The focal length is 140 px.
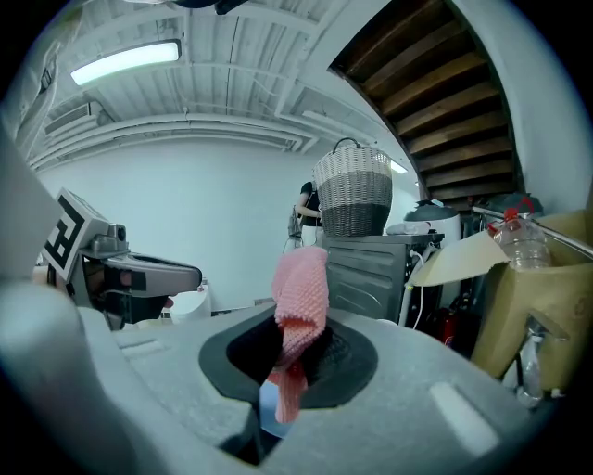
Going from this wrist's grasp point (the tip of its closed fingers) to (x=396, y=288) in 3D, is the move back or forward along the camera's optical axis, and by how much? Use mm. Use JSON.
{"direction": "forward", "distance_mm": 335}

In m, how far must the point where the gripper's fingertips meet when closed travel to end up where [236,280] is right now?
1.902

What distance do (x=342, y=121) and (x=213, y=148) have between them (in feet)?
6.009

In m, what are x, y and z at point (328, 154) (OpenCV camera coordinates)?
(0.170, -0.397, 0.635)

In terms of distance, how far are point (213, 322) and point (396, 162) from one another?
11.100 feet

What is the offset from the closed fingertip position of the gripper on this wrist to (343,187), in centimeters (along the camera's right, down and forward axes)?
(22.6, -25.9, 48.4)

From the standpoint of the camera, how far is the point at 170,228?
55.81 inches

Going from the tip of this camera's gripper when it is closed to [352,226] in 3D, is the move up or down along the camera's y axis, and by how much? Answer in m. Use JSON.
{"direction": "up", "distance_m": 0.085}

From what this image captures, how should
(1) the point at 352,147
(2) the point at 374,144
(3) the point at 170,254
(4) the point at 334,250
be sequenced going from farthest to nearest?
(2) the point at 374,144 → (3) the point at 170,254 → (4) the point at 334,250 → (1) the point at 352,147

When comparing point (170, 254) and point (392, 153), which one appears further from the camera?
point (392, 153)

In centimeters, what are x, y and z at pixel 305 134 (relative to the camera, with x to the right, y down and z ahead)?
(15.3, -136.8, 170.2)

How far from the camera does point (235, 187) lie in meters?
1.739

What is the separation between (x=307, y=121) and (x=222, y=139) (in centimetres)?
118.2

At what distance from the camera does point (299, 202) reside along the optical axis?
4.317ft

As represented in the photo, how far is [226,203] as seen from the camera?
169.5 centimetres

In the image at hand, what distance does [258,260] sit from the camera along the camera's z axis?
1875mm

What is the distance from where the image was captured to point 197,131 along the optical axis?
4.547 feet

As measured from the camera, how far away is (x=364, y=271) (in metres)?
0.583

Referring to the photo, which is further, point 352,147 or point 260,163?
point 260,163

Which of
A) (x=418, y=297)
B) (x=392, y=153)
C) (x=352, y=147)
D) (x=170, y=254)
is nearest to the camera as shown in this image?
(x=418, y=297)

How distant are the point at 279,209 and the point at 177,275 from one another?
75.14 inches

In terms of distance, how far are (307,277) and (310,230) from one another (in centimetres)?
123.4

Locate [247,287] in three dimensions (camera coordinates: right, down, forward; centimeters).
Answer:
(-63.9, 73.1, 181.7)

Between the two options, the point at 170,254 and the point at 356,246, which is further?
the point at 170,254

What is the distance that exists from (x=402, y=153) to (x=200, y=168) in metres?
3.536

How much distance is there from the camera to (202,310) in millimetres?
1196

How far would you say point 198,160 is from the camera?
5.013 feet
